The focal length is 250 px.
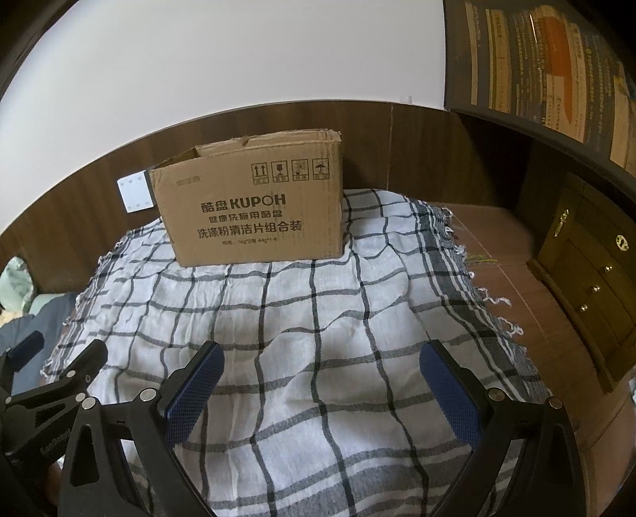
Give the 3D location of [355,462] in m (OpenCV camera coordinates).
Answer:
(0.025, 0.138, 0.139)

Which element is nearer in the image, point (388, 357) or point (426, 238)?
point (388, 357)

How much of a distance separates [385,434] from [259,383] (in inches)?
4.44

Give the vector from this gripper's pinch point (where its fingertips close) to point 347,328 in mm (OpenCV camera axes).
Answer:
(24, 15, 98)

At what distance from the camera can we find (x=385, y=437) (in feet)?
0.494

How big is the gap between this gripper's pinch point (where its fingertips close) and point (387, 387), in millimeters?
95

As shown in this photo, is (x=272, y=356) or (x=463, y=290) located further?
(x=463, y=290)

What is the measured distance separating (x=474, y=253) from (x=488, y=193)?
262mm

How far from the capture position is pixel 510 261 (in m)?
0.329

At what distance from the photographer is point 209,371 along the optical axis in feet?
0.280

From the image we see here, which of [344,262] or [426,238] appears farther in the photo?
[426,238]

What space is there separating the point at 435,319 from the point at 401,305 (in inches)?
1.83

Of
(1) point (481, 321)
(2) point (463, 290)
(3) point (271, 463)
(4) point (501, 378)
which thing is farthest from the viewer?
(2) point (463, 290)

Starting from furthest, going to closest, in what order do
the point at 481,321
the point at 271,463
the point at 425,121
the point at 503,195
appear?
the point at 503,195 > the point at 425,121 > the point at 481,321 > the point at 271,463

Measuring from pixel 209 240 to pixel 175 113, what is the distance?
0.327m

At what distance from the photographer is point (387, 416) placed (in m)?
0.164

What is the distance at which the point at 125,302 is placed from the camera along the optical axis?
26.7 cm

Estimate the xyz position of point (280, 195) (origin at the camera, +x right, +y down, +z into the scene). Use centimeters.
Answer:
(-4.5, -8.4, 25.6)

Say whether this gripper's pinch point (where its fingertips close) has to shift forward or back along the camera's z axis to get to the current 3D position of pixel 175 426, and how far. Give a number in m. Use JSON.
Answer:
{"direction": "back", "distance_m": 0.074}

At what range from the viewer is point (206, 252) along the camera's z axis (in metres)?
0.300

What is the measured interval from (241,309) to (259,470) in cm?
16.9

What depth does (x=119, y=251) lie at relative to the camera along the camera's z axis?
373 mm

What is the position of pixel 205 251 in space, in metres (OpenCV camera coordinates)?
(-0.153, -0.029, 0.299)

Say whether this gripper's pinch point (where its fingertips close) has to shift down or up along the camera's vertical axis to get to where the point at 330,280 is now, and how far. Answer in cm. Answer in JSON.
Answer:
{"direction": "up", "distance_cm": 2.8}

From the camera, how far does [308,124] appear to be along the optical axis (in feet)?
1.237

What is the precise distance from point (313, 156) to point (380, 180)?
0.267 metres

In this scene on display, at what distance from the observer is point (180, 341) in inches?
8.88
